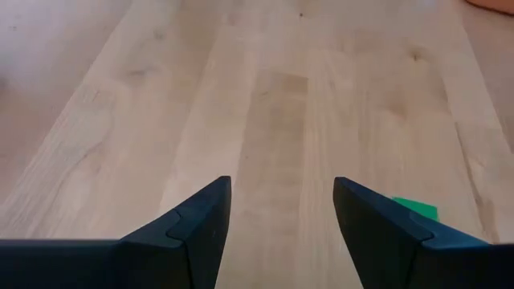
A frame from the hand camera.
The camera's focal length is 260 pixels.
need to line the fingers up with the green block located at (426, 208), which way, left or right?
right
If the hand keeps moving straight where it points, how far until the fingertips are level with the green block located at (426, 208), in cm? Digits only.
5
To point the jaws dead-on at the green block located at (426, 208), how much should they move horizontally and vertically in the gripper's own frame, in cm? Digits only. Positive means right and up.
(10, -4)
